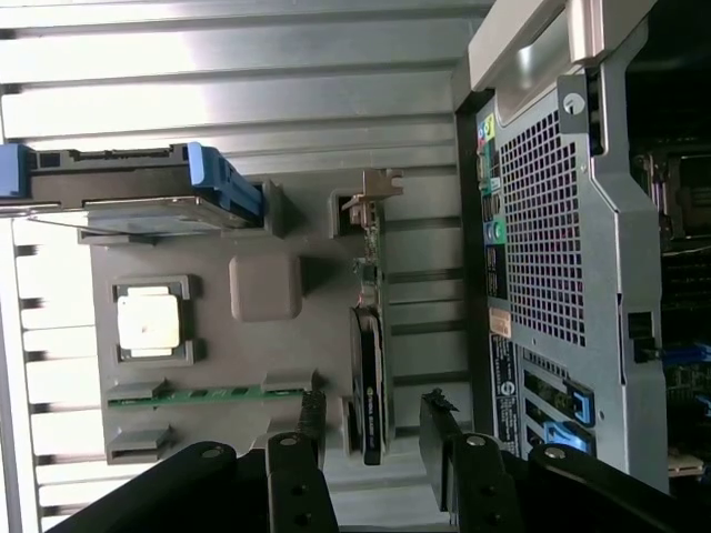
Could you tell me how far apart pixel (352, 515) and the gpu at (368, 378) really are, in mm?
about 154 mm
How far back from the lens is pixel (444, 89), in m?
about 0.329 m
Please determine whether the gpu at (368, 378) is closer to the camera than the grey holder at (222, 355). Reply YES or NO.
YES
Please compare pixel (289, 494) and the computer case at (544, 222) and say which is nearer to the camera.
pixel (289, 494)
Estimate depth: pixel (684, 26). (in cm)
about 25.4 cm
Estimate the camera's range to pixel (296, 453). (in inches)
about 3.9 in
